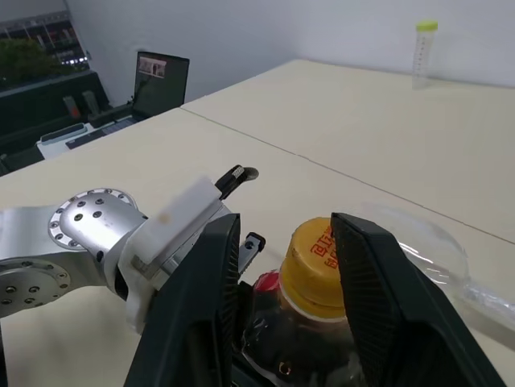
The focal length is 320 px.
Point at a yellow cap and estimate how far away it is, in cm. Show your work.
Location: (319, 262)
Endpoints: (301, 224), (315, 320)
Size in the image = √((315 - 301)² + (320 - 224)²) = 97 px
Actual size ≈ 3.1 cm
Distance = focal length × actual size / size in the image = 320 × 3.1 / 97 = 10.2 cm
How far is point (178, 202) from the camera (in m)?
0.137
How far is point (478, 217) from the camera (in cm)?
31.4
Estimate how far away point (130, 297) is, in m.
0.163
